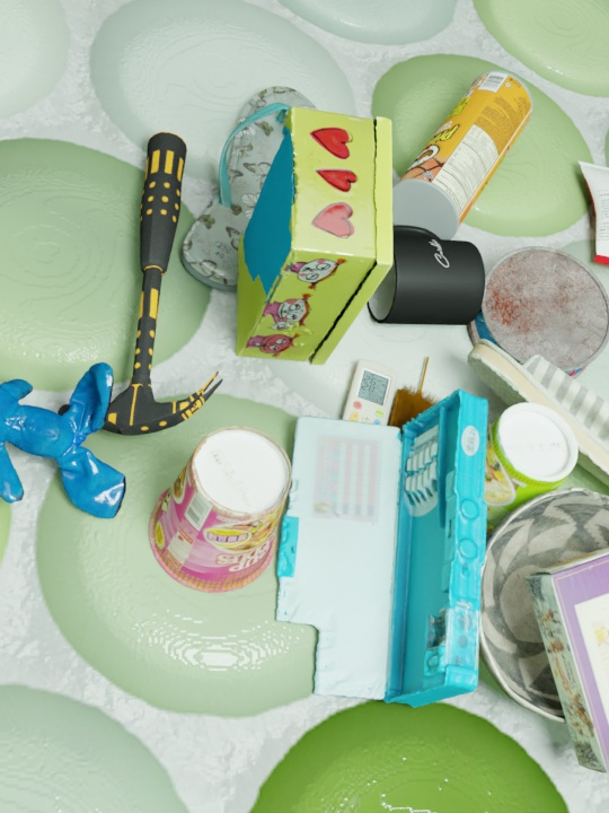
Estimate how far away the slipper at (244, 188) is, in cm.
96.8
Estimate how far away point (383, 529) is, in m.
0.75
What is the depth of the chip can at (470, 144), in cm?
105.8
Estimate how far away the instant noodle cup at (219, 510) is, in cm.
74.9
